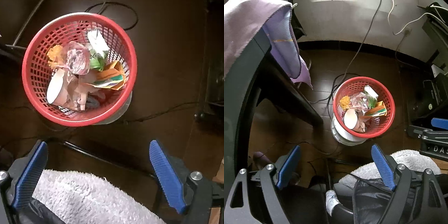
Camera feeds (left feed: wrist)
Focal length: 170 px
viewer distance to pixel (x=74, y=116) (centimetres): 31
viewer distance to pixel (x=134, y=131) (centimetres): 69
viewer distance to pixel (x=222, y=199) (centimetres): 6
